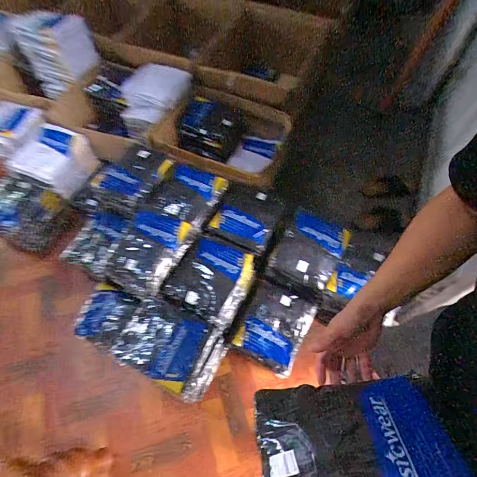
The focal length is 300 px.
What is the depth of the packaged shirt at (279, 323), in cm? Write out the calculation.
Edges: (291, 293), (257, 361)
Physical span ~ 28.2 cm
Span in the image = sqrt((291 - 257)**2 + (361 - 293)**2) = 76 px
Distance from the camera = focal length * physical span / span in the image = 300 * 28.2 / 76 = 111.3 cm
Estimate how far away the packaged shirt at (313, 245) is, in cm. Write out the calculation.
Edges: (326, 220), (290, 286)
Physical span ~ 28.1 cm
Span in the image = sqrt((326 - 290)**2 + (286 - 220)**2) = 75 px
Distance from the camera = focal length * physical span / span in the image = 300 * 28.1 / 75 = 112.4 cm
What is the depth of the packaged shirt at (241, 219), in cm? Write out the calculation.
Edges: (261, 190), (234, 243)
Physical span ~ 24.1 cm
Span in the image = sqrt((261 - 234)**2 + (243 - 190)**2) = 59 px
Distance from the camera = focal length * physical span / span in the image = 300 * 24.1 / 59 = 122.5 cm
